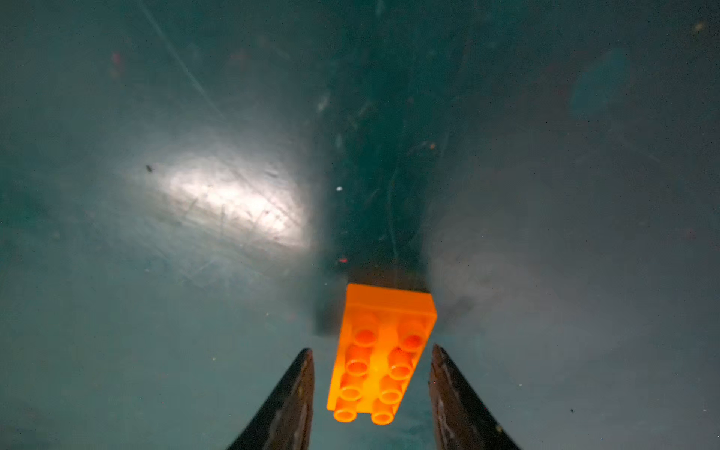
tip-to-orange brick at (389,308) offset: 0.8 cm to the right, 2.9 cm up, 0.1 cm back.
